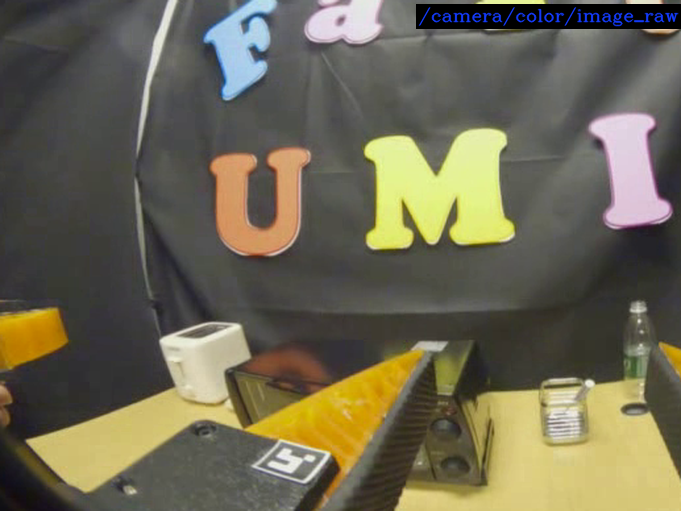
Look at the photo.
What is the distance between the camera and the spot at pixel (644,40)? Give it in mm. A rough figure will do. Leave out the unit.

735

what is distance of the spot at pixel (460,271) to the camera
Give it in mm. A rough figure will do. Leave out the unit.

941

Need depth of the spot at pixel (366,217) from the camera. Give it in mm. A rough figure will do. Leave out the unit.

1035

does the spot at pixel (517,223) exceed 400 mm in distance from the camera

Yep.

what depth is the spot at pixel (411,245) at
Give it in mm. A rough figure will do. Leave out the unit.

994

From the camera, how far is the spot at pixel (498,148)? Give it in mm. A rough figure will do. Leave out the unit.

919

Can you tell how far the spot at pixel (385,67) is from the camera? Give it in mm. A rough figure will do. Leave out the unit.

1030

